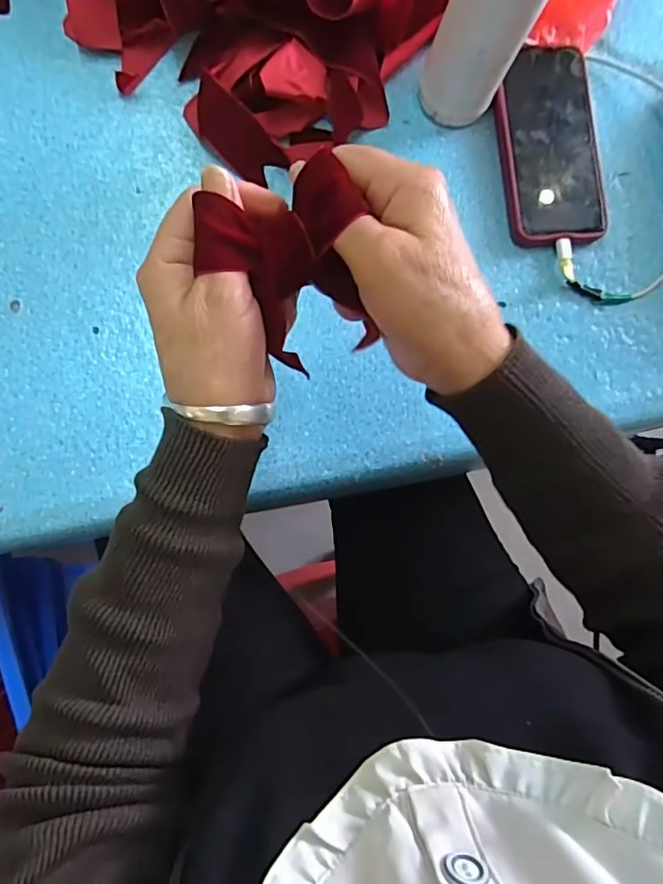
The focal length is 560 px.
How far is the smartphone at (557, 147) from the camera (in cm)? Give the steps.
Edge pixels: (525, 46), (553, 246)
Real size across the view ≈ 16.1 cm
Size in the image = √((553 - 525)² + (246 - 46)²) = 202 px
Distance from the camera = focal length · real size / size in the image = 560 · 16.1 / 202 = 44.6 cm
